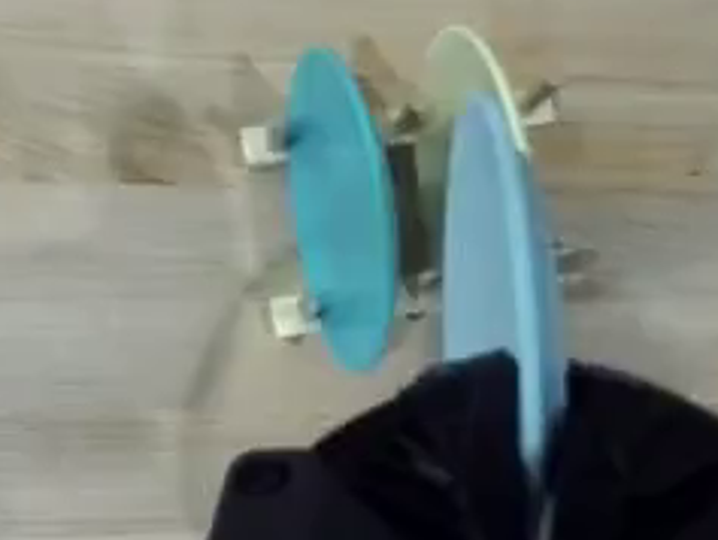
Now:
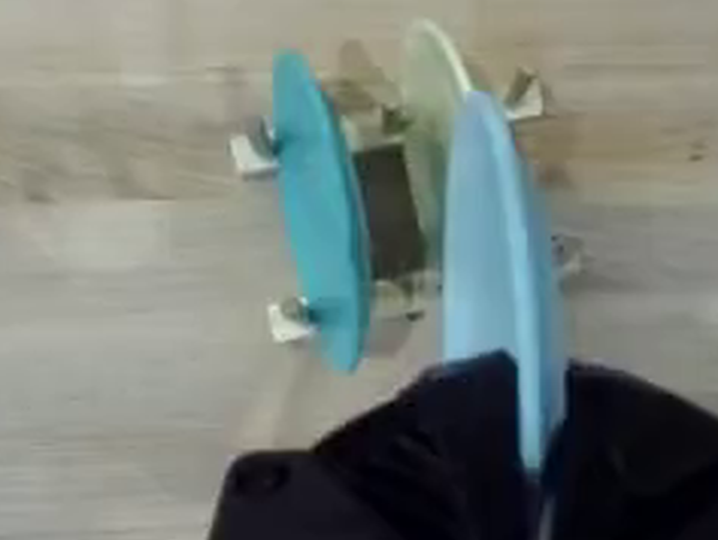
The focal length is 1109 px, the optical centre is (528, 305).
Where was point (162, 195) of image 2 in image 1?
[164, 181]
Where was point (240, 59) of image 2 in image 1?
[251, 47]
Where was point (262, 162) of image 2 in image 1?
[273, 153]
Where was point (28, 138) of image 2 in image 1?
[28, 114]
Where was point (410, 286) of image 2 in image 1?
[415, 286]
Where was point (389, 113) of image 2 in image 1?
[411, 113]
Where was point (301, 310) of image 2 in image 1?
[310, 306]
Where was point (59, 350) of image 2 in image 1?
[50, 334]
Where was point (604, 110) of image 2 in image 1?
[609, 121]
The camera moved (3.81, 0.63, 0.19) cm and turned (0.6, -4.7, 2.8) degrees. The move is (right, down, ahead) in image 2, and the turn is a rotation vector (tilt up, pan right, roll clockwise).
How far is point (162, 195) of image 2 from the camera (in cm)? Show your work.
In image 1: (164, 181)
Lens distortion: small
Without the rotation = (164, 181) rotated by (-0.6, 4.7, -2.8) degrees = (257, 211)
Disparity in x = 257 - 162 = 95 px
Pixels from centre = 257 - 528 = -271 px
Depth = (focal length * move right - pixels from centre * move ahead) / disparity = (1109 * 3.81 - (-271) * 0.19) / 95 = (4225.29 - (-51.49)) / 95 = 4276.78 / 95 = 45.0 cm
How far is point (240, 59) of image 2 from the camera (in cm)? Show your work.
In image 1: (251, 47)
Lens distortion: small
Without the rotation = (251, 47) rotated by (-0.6, 4.7, -2.8) degrees = (335, 75)
Disparity in x = 335 - 240 = 95 px
Pixels from centre = 335 - 528 = -193 px
Depth = (focal length * move right - pixels from centre * move ahead) / disparity = (1109 * 3.81 - (-193) * 0.19) / 95 = (4225.29 - (-36.67)) / 95 = 4261.96 / 95 = 44.9 cm
